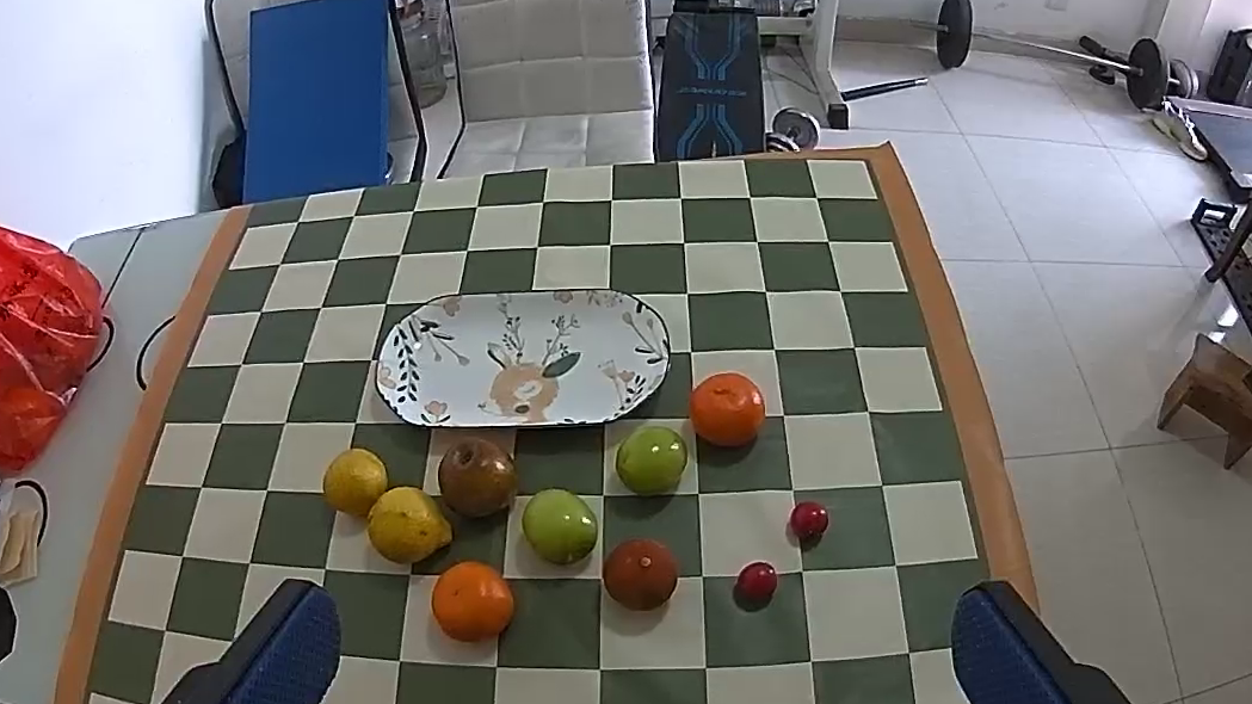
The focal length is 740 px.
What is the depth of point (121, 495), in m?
0.60
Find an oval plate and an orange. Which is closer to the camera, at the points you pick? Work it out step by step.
Oval plate: pixel (487, 358), depth ≈ 68.3 cm
Orange: pixel (468, 596), depth ≈ 50.5 cm
Comparison: 50.5 < 68.3
Closer: orange
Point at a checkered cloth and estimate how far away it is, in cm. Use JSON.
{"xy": [766, 261], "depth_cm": 75.6}
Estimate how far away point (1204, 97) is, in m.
2.32
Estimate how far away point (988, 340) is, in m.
1.59
